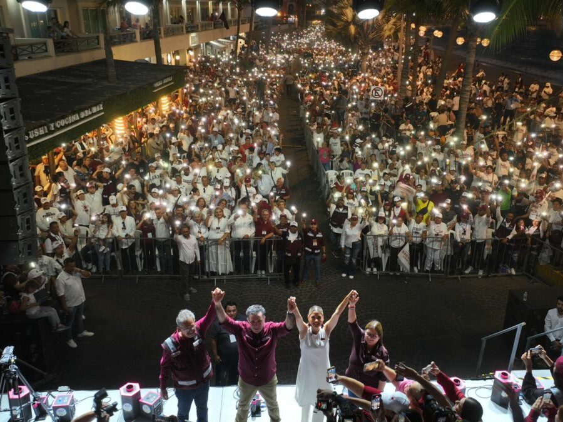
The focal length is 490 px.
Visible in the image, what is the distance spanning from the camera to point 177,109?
21668 millimetres

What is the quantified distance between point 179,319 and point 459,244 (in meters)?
7.41

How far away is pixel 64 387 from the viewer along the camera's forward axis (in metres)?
6.67

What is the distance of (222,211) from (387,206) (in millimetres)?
3908

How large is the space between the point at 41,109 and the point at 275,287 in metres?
6.88

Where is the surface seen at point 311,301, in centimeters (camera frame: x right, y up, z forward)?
(62, -189, 1008)

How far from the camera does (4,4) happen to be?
1767cm

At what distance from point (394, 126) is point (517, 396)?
1440 centimetres

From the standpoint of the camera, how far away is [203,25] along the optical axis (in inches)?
1587

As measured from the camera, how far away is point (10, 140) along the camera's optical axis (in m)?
5.79

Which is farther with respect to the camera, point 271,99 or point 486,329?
point 271,99

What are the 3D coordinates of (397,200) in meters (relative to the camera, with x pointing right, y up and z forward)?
(2.81, 0.24, 11.66)

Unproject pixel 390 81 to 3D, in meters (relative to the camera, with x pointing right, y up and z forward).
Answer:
(6.58, 7.84, 29.17)

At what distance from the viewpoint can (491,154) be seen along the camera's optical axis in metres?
14.2

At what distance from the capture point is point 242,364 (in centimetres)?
582

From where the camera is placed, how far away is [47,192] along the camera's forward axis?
1259 cm

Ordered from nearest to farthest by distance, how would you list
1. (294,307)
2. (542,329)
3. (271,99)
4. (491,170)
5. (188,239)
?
(294,307)
(542,329)
(188,239)
(491,170)
(271,99)

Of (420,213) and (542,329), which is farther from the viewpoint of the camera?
(420,213)

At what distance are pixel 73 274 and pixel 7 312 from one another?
1.10 metres

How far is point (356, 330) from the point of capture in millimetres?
5929

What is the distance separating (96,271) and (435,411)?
28.8 ft

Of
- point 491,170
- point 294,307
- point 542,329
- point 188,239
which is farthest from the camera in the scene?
point 491,170

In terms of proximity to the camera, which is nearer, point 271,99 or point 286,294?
point 286,294
